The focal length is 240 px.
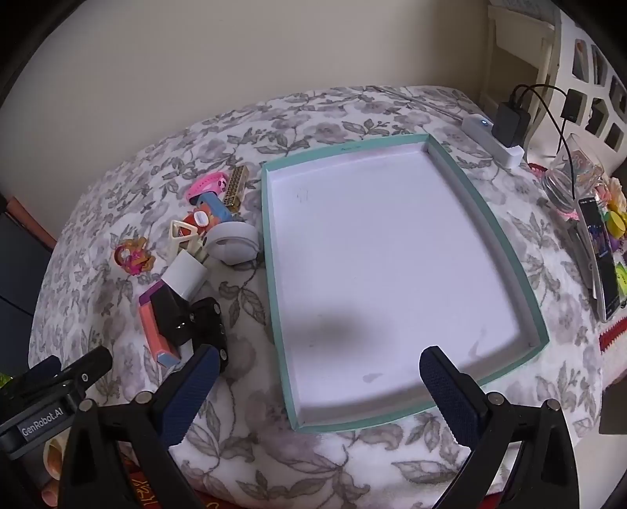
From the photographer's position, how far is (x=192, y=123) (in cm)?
47.1

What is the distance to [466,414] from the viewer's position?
0.060 metres

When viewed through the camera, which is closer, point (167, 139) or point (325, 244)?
point (325, 244)

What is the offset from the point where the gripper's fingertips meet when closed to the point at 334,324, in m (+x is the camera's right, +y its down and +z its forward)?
(0.013, 0.005, 0.074)

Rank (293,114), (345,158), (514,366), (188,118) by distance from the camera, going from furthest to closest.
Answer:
(188,118)
(293,114)
(345,158)
(514,366)

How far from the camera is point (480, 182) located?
24.8 centimetres

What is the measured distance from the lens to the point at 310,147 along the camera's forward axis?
32.1 cm

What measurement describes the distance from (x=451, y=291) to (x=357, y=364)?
10.7 cm

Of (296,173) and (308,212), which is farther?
(296,173)

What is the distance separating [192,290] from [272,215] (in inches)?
4.70

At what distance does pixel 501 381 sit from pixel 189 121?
763mm

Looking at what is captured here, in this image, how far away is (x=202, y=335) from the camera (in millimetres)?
196

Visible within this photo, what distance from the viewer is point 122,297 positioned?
265 mm

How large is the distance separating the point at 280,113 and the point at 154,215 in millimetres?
300

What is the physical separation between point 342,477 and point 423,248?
0.723 feet

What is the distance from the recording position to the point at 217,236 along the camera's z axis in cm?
21.5

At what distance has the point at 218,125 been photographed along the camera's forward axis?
42.7 cm

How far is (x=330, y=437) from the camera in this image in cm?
16.2

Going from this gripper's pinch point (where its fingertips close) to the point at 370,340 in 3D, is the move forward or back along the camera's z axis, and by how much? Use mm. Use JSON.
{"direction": "forward", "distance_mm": 63}

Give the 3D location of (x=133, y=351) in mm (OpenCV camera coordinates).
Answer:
(-230, 95, 226)

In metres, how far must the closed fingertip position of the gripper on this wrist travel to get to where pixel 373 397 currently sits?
0.086

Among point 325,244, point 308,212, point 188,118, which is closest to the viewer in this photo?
point 325,244

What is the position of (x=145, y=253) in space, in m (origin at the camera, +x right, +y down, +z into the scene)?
(-0.233, -0.030, 0.265)

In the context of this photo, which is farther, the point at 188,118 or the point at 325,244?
the point at 188,118

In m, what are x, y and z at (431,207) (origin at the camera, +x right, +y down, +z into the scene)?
(0.126, -0.076, 0.239)

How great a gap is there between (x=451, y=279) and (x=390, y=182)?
136 mm

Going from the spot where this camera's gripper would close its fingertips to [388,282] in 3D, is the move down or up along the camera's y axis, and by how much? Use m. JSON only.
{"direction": "up", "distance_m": 0.031}
